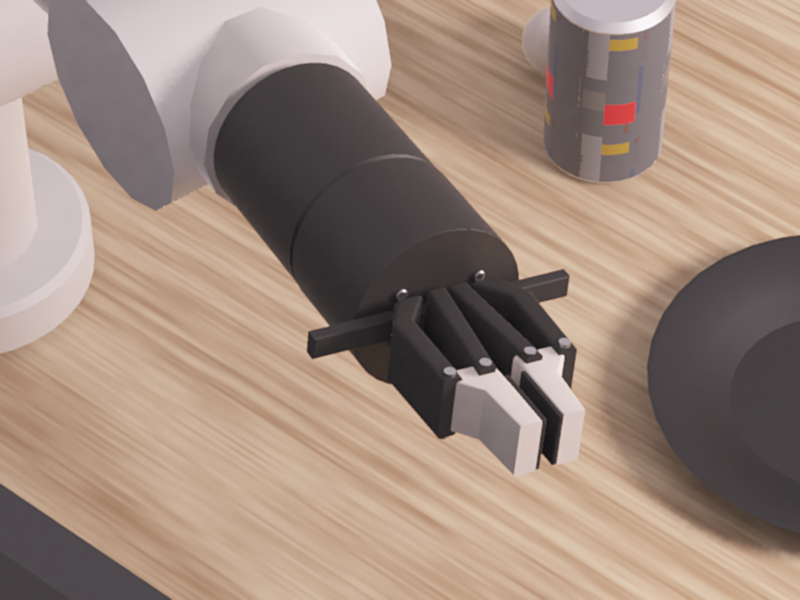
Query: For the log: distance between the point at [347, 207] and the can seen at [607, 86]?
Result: 0.48 meters
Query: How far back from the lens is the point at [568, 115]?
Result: 1.68 meters
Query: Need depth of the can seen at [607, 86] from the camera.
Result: 1.65 meters
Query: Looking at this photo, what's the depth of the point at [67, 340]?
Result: 1.64 meters
